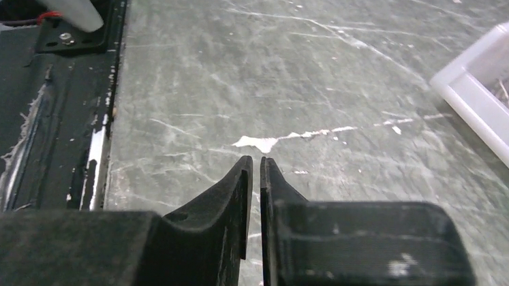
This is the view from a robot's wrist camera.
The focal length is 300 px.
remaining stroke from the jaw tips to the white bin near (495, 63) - 13.8 cm
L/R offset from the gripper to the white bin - 21.5 cm to the right
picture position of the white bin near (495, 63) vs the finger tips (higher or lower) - higher
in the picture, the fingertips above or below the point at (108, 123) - below
